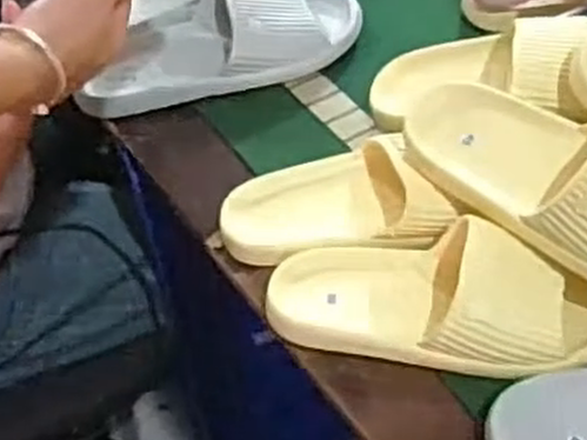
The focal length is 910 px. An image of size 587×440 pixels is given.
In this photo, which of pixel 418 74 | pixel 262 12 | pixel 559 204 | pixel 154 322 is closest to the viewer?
pixel 559 204

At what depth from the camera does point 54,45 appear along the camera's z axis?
53.4cm

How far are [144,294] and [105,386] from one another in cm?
10.4

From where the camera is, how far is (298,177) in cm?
72.8

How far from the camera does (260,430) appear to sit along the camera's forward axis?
1227 millimetres

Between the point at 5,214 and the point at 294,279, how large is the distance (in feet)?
1.126

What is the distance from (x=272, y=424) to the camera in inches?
48.29

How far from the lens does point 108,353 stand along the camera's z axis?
924mm

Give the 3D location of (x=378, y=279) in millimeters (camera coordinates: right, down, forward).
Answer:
(61, 43, 655)

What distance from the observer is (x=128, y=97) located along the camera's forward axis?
0.816 meters

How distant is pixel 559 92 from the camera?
65.6cm

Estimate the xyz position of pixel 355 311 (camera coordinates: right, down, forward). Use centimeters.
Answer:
(4.4, 6.4, 64.5)

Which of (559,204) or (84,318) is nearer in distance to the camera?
(559,204)

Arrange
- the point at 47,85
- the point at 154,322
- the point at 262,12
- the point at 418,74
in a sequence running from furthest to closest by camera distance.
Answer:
the point at 154,322 → the point at 262,12 → the point at 418,74 → the point at 47,85

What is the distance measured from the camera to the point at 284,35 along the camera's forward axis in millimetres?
833

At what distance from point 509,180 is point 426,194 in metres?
0.062

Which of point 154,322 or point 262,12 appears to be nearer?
point 262,12

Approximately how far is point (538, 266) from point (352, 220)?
156mm

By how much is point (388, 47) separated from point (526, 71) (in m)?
0.217

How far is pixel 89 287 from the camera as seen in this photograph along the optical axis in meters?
0.893

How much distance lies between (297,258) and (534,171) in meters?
0.183

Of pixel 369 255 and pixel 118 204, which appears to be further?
pixel 118 204

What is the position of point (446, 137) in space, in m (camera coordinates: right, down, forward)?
(0.112, -0.061, 0.661)
